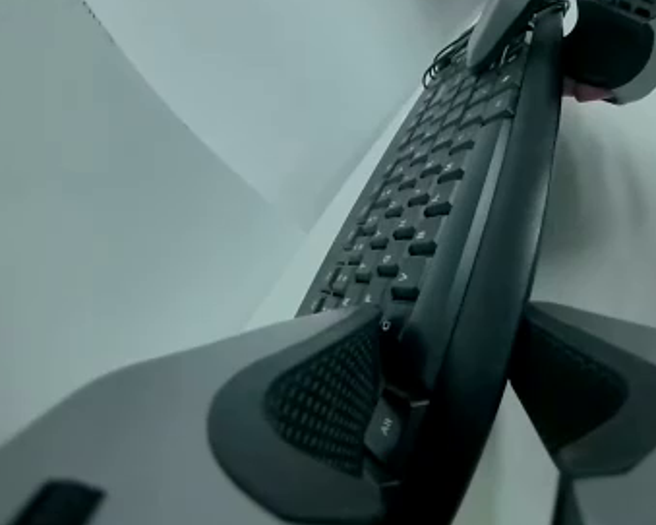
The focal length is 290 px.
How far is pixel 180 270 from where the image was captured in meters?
0.243

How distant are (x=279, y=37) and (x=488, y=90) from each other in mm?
374

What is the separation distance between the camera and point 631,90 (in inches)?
2.95

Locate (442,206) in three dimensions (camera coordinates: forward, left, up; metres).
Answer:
(0.121, -0.049, 0.023)

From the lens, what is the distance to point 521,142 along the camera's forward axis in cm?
9.7

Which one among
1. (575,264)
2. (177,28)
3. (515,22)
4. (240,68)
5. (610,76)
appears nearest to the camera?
(610,76)

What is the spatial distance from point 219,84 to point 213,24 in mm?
82

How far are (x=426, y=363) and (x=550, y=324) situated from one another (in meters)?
0.046

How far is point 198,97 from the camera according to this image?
35.3cm

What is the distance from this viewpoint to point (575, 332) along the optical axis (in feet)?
0.229

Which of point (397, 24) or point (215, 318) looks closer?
point (215, 318)

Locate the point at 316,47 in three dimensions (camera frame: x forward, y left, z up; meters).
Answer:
(0.398, 0.041, 0.333)

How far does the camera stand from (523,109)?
0.099 m

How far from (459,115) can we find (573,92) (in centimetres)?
7.3

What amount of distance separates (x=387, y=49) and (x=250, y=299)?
49.7 centimetres

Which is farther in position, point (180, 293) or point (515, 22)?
point (180, 293)

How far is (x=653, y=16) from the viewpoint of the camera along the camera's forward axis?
41mm

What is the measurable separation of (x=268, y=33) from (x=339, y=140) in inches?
8.20

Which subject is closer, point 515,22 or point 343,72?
point 515,22

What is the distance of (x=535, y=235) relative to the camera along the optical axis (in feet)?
0.301

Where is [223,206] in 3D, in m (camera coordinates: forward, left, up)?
(0.243, 0.085, 0.041)

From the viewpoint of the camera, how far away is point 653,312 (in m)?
0.109

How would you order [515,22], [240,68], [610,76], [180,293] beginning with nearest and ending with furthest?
[610,76], [515,22], [180,293], [240,68]
